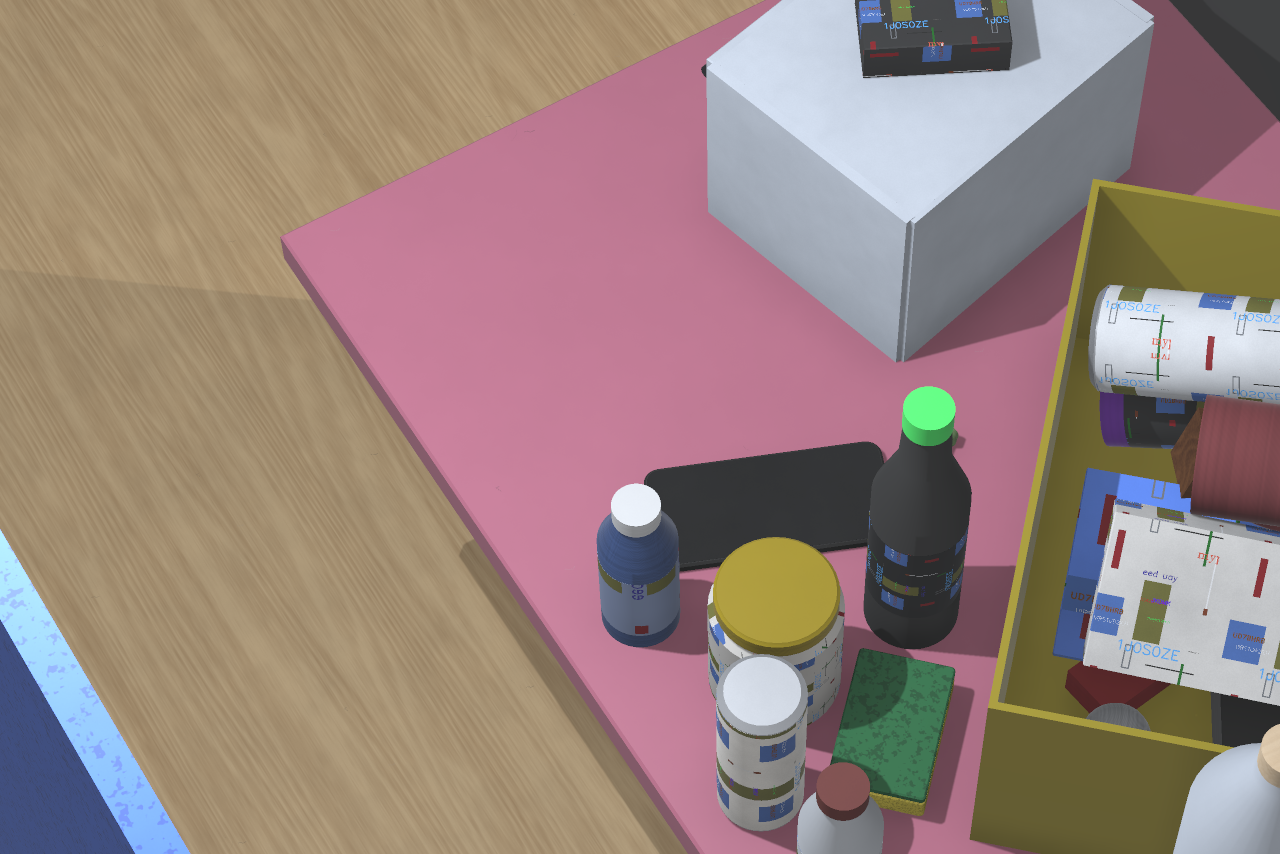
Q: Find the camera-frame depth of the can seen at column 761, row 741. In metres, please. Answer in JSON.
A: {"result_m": 1.90}
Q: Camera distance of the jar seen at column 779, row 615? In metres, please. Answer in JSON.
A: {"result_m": 1.96}
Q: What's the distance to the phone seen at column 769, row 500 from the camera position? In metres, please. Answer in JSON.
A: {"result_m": 2.12}
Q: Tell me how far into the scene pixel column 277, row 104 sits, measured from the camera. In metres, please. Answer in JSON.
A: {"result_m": 3.29}
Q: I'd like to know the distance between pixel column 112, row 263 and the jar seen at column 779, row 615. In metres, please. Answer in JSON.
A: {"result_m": 1.39}
